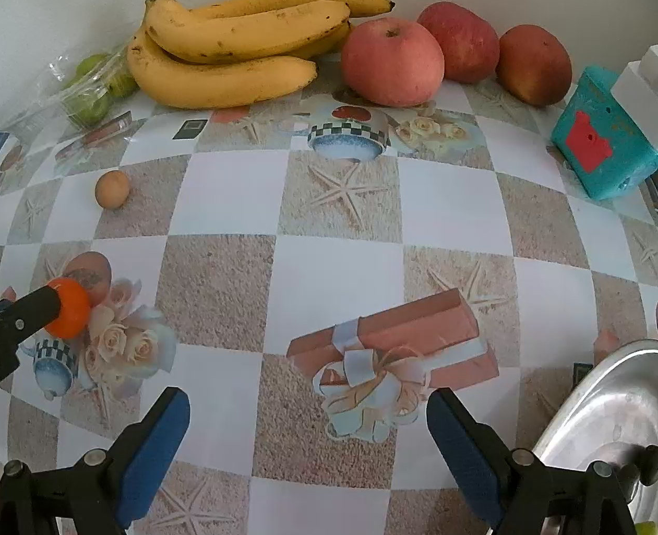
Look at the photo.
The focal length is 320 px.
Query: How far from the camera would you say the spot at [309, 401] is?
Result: About 138 mm
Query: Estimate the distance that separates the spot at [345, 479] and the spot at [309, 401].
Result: About 42 mm
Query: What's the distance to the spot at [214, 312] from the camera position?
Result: About 155 mm
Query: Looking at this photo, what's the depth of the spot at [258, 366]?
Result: About 145 mm
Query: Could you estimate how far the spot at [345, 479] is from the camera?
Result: About 124 mm
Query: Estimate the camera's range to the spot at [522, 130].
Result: About 210 mm
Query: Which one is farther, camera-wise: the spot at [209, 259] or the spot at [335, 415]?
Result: The spot at [209, 259]
